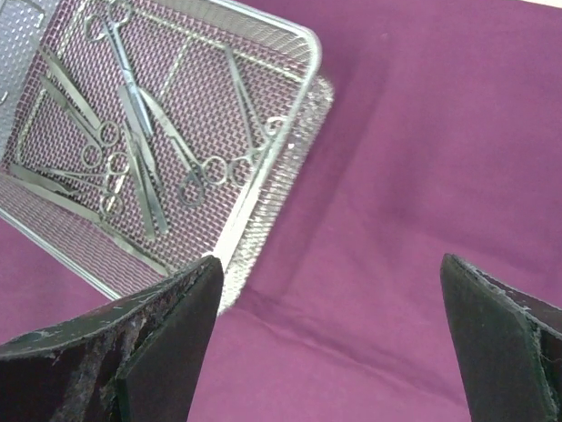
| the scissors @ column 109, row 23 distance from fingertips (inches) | 16.4 |
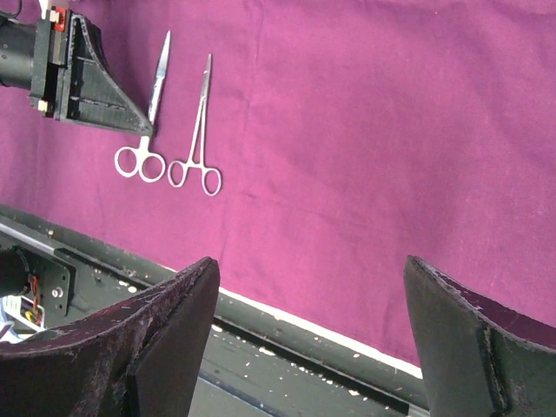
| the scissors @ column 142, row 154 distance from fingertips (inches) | 13.5 |
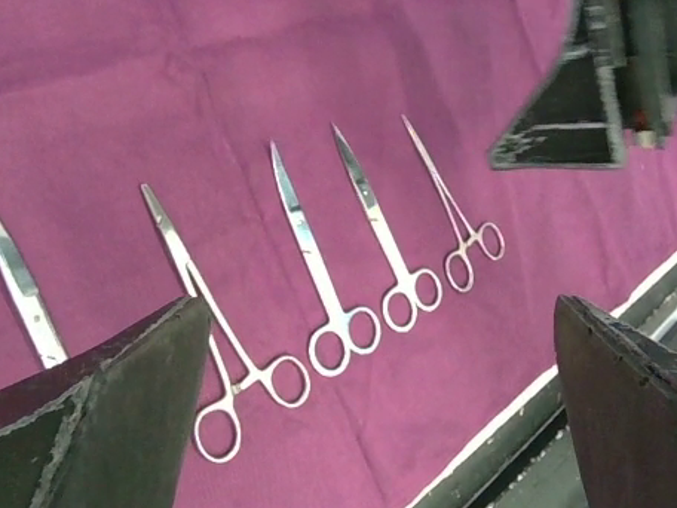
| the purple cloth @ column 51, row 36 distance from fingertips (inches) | 9.3 |
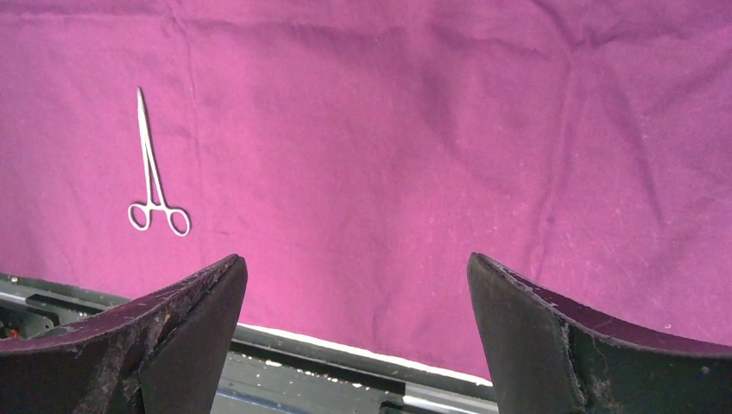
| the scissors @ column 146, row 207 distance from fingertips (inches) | 12.2 |
